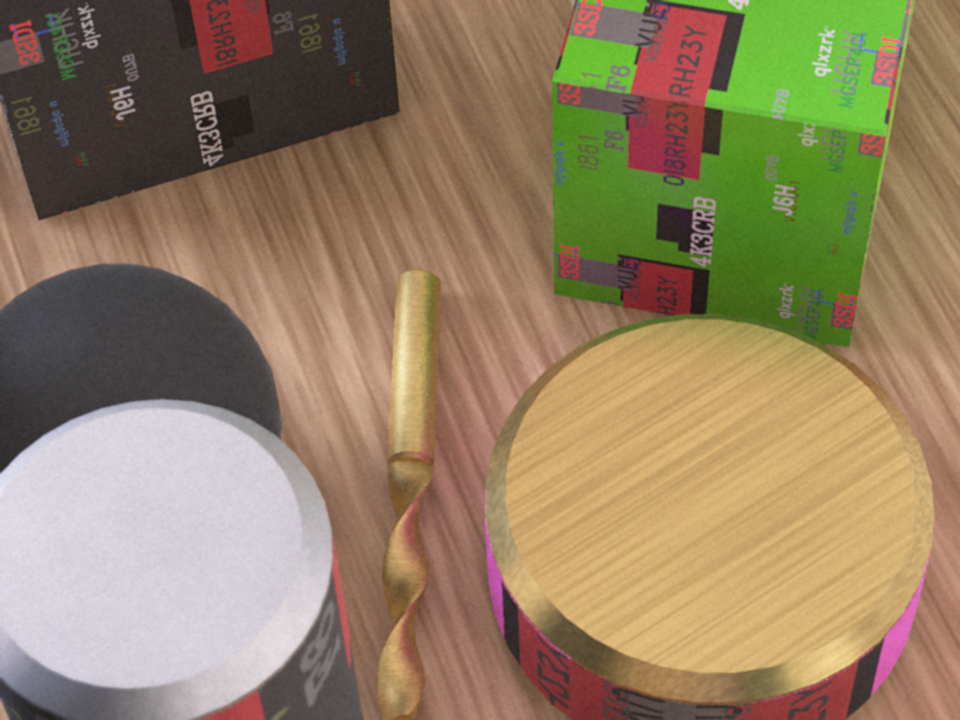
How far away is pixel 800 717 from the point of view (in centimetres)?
45.4

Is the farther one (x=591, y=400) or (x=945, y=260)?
(x=945, y=260)

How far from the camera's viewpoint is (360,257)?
0.537m

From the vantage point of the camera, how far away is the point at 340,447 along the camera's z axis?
20.11 inches

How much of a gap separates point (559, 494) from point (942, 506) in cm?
8.7

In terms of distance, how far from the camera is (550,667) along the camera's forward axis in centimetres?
45.9

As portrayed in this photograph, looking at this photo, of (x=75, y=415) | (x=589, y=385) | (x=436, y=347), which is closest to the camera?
(x=75, y=415)

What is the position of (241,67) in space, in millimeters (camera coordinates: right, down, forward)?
(-51, -63, 527)

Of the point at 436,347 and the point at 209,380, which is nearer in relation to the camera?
the point at 209,380

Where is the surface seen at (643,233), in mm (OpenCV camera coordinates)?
(34, -26, 503)

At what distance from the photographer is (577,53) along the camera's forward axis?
1.549ft

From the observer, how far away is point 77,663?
0.336 metres

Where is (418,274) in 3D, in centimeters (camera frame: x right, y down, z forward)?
(-1.3, -1.8, 52.3)

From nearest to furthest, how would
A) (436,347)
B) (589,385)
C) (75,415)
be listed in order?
(75,415) → (589,385) → (436,347)

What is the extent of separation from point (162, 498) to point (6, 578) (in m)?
0.024

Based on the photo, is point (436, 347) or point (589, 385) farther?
point (436, 347)

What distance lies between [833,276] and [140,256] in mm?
152

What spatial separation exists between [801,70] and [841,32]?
1.2 centimetres

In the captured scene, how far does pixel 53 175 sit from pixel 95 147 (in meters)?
0.011

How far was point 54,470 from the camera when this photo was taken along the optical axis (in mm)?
353

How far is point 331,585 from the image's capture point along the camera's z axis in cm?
34.9

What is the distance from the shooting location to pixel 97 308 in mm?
455

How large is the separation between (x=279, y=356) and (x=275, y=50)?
0.216 feet
